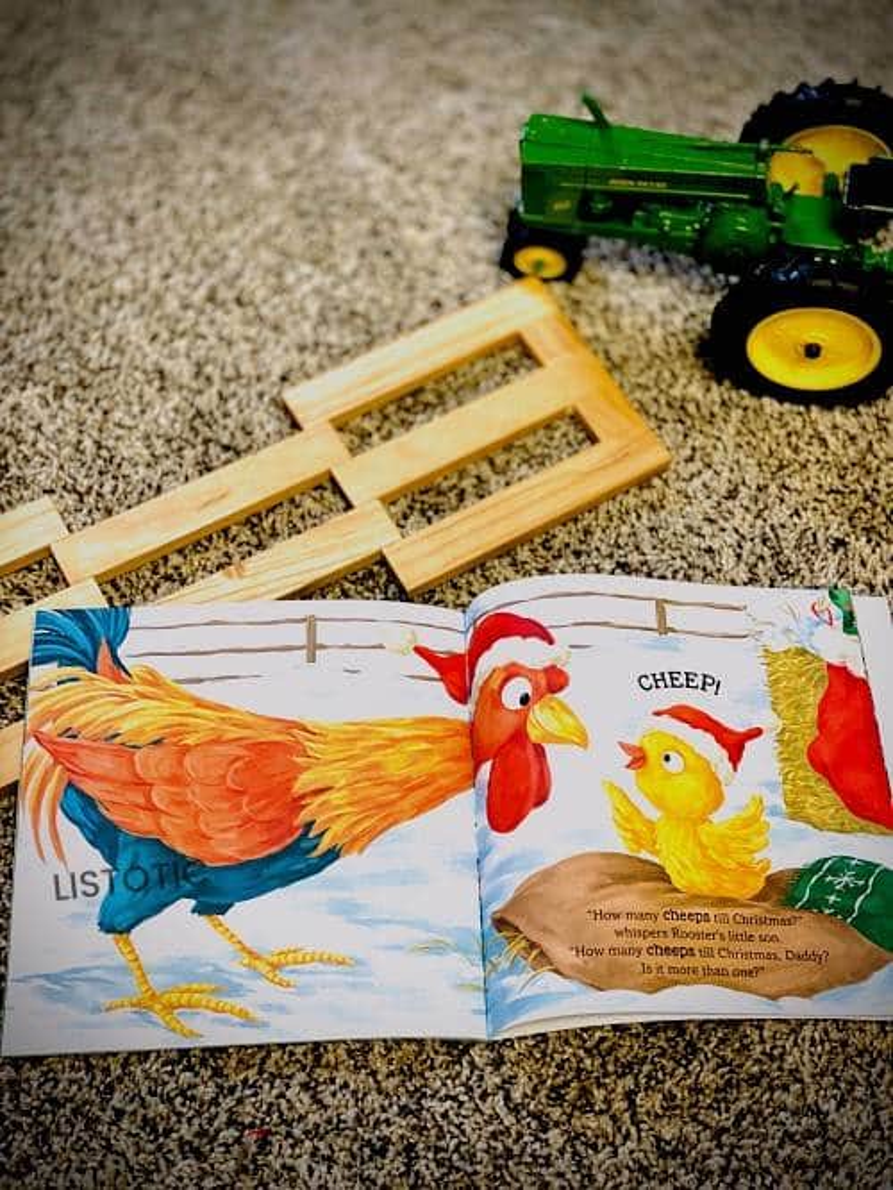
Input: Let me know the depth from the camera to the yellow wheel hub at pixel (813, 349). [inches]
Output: In camera coordinates, the yellow wheel hub at pixel (813, 349) has a depth of 37.9 inches.
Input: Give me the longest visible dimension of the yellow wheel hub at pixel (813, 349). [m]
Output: The actual length of the yellow wheel hub at pixel (813, 349) is close to 0.061 meters.
